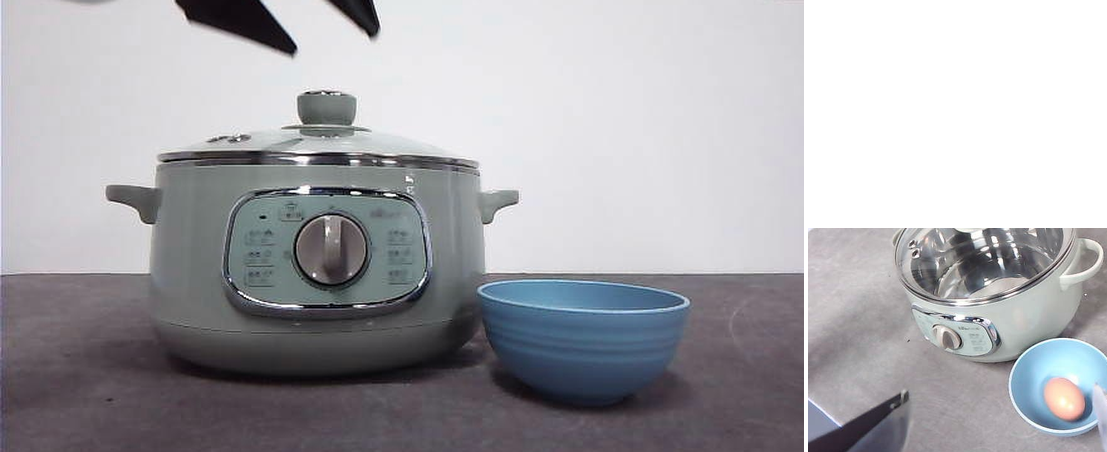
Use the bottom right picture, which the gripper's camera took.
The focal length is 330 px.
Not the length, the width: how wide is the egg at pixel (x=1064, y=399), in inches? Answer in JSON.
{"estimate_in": 2.1}

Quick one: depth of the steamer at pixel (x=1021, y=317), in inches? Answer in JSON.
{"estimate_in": 15.3}

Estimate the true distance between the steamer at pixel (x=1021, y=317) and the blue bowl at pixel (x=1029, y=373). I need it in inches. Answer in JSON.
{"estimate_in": 2.9}

